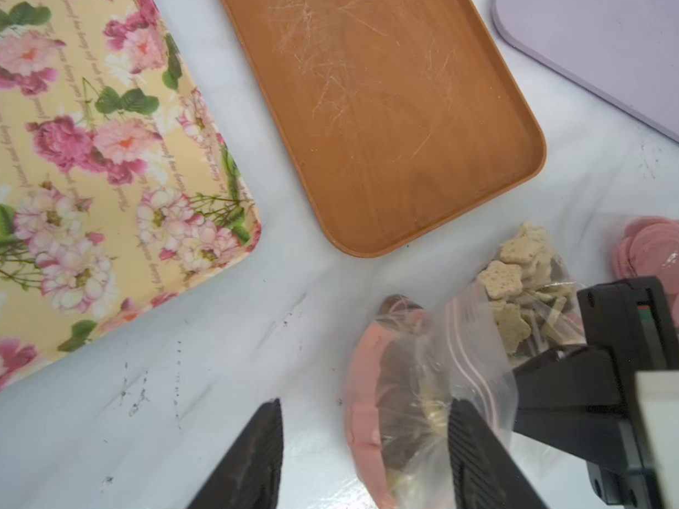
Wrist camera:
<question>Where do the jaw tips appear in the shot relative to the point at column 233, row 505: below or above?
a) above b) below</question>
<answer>a</answer>
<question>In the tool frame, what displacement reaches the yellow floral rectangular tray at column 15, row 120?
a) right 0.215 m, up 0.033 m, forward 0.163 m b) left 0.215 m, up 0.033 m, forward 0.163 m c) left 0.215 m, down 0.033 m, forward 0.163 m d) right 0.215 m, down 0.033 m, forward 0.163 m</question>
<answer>b</answer>
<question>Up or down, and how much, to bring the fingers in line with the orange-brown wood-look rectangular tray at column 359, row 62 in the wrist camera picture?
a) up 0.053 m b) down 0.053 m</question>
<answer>a</answer>
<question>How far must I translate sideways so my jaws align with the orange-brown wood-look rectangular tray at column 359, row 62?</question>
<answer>Left 0.007 m</answer>
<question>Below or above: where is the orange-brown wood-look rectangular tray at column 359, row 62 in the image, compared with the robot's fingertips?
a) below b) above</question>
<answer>b</answer>
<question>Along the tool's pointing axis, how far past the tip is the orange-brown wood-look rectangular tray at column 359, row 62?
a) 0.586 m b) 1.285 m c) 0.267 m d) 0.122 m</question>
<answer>c</answer>
